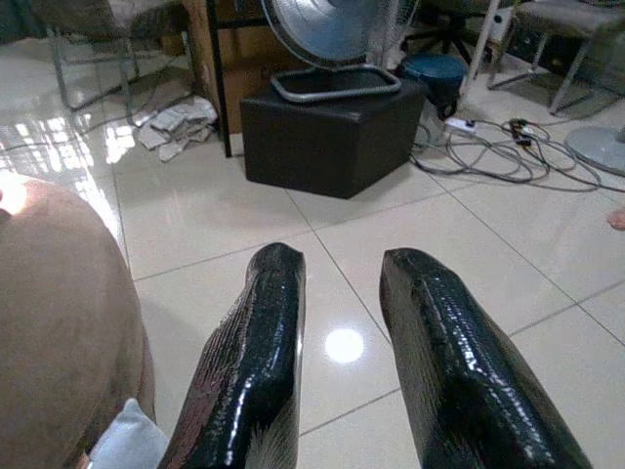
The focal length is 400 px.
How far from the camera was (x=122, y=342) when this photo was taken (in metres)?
0.590

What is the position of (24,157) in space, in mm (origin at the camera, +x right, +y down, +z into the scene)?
(-1002, -248, 1384)

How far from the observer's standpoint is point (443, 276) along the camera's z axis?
0.246ft

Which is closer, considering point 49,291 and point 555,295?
point 49,291

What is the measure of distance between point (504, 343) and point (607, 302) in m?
1.202

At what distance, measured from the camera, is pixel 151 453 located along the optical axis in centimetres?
46.7

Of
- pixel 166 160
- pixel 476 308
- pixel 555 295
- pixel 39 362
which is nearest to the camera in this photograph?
pixel 476 308

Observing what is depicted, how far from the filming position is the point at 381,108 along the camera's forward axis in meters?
1.132

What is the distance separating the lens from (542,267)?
3.560ft

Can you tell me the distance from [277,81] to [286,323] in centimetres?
121.5

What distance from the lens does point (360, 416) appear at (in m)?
0.803

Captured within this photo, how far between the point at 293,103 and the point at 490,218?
0.691 m

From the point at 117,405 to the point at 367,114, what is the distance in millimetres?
889

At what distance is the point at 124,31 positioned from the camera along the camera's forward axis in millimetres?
1403

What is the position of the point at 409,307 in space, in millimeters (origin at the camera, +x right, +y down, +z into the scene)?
(19, 15, 76)

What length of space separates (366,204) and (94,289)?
847 mm

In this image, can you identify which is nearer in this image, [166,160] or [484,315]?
[484,315]

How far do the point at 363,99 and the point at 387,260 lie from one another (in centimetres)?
112.4

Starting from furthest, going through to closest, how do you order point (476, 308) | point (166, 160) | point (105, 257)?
1. point (166, 160)
2. point (105, 257)
3. point (476, 308)

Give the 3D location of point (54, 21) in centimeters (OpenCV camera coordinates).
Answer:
(-93.1, -74.6, 143.7)

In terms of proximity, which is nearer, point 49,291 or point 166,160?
point 49,291

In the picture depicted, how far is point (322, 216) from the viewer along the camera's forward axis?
1209 millimetres

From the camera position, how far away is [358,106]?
1116 mm
